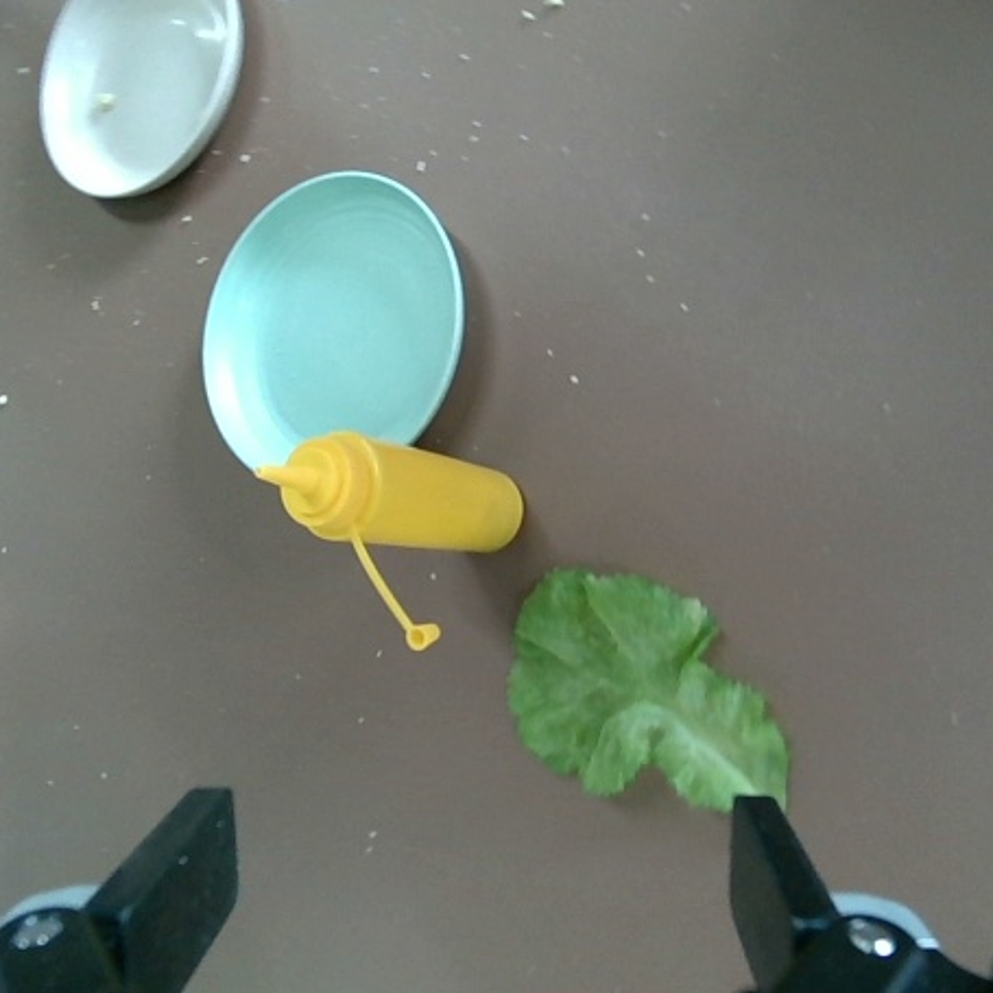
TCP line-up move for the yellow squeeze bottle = 6.7cm left / 4.5cm up
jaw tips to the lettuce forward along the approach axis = 26.2cm
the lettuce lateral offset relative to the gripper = 4.9cm right
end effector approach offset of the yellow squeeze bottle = 19.1cm
